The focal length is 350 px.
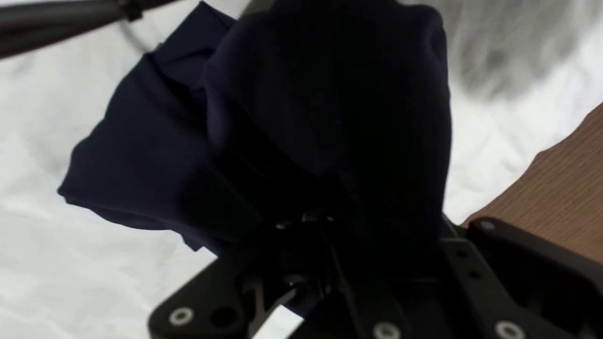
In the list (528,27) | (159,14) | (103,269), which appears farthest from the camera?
(103,269)

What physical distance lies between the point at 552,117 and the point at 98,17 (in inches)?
14.41

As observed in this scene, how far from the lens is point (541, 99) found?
297 mm

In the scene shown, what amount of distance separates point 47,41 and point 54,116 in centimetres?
5.3

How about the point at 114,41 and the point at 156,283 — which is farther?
the point at 156,283

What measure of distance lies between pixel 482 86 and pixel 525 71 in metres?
0.037

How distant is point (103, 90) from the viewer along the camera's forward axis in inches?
9.56

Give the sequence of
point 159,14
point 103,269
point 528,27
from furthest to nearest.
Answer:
point 103,269 → point 528,27 → point 159,14

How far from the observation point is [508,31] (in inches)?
10.42

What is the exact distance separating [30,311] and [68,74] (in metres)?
0.236

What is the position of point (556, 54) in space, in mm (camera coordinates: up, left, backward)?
(94, -204, -280)

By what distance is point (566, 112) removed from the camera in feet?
1.009

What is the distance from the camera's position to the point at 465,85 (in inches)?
11.07

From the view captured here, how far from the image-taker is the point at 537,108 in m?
0.301

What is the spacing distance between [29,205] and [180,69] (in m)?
0.169

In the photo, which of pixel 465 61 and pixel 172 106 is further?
pixel 465 61

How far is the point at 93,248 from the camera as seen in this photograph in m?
0.301

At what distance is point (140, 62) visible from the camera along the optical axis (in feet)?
0.775

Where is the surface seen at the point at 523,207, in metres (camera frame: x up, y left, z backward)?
(-0.040, -0.239, -0.377)

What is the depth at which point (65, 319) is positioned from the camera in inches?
13.14

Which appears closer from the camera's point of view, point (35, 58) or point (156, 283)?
point (35, 58)

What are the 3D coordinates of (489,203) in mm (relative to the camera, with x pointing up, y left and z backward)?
(-34, -192, -357)
